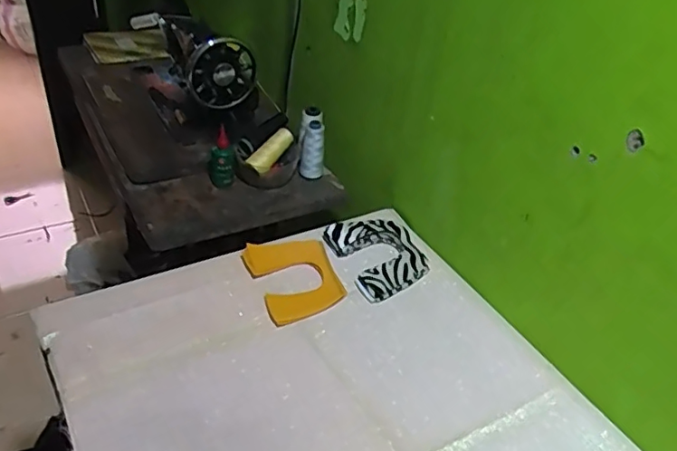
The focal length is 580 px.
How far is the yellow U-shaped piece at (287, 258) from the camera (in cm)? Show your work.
Edge pixels: (249, 243), (288, 324)
Actual span ≈ 13.6 cm
Span in the image = √((288 - 249)² + (324 - 243)²) = 90 px
Distance from the camera = focal length × actual span / span in the image = 580 × 13.6 / 90 = 87.6 cm
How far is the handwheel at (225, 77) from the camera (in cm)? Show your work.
Edge pixels: (221, 36), (221, 109)
Actual span ≈ 13.7 cm
Span in the image = 109 - 36 = 73 px
Distance from the camera = focal length × actual span / span in the image = 580 × 13.7 / 73 = 108.8 cm
